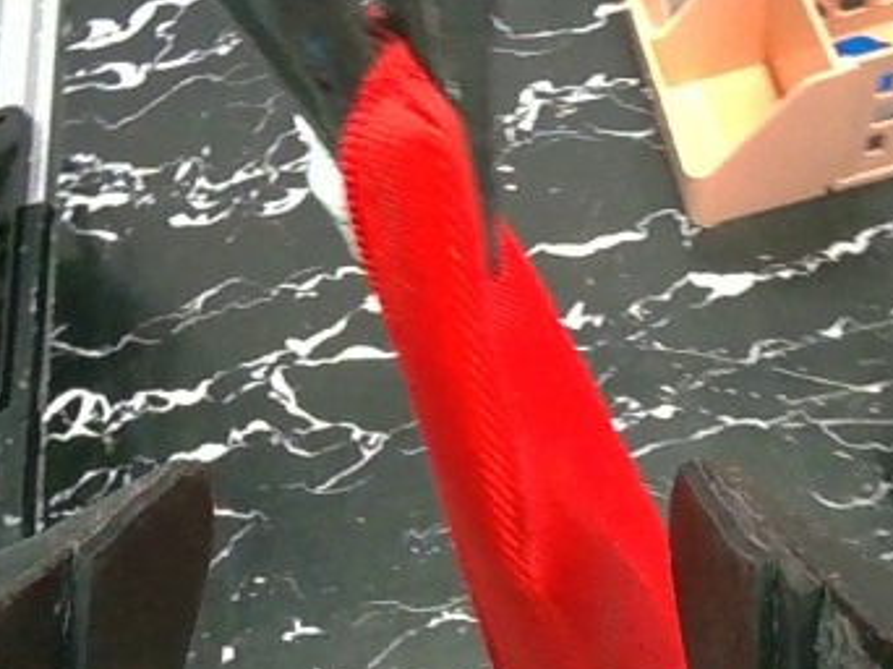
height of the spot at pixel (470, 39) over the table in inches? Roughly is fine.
~13in
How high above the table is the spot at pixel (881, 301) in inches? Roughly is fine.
~0in
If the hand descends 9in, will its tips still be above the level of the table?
yes
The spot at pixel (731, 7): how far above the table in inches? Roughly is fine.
~2in
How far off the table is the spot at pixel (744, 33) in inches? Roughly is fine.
~1in
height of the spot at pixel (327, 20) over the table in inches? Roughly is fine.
~13in
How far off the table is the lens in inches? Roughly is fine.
~17in
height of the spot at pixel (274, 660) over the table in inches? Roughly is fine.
~0in
